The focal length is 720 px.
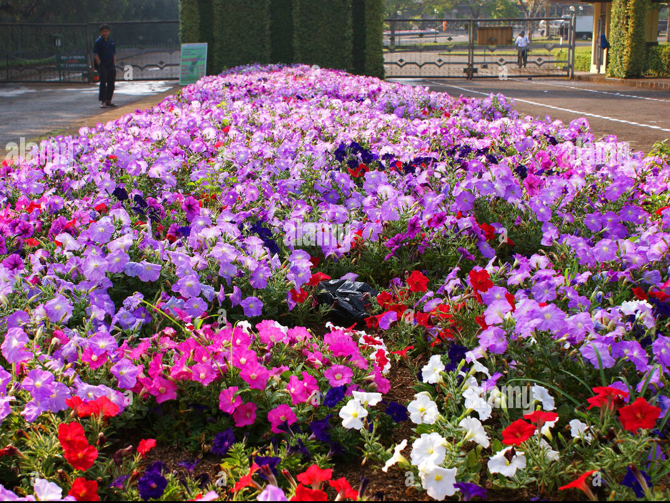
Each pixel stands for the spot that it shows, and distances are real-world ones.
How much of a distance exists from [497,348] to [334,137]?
3.80m

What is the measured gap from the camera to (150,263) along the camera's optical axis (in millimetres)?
2993

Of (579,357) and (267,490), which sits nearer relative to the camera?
(267,490)

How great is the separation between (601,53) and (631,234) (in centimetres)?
2977

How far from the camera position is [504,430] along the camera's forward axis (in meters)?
1.95

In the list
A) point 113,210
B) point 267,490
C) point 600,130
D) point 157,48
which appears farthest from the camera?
point 157,48

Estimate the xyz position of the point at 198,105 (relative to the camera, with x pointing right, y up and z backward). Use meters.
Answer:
(-1.58, 1.69, -8.35)

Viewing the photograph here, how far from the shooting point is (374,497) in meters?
1.79

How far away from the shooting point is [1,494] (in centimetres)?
159

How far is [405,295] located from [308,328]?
1.46 feet

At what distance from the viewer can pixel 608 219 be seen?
367 cm

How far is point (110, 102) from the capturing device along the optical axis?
16.5 metres

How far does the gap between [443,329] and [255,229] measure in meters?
1.23

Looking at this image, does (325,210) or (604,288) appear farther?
(325,210)

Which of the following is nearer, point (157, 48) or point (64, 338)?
point (64, 338)

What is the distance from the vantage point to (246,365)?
2.21m

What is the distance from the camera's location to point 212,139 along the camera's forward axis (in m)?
5.89

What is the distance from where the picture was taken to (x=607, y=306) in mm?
2784

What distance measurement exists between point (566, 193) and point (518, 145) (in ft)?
4.13

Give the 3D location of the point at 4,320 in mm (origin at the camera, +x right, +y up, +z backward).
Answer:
(-1225, -254, -2639)

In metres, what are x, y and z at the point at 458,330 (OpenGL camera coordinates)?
(0.47, -0.30, -2.74)

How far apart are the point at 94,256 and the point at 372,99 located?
707 cm

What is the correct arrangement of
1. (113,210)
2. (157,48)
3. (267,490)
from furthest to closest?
(157,48) → (113,210) → (267,490)
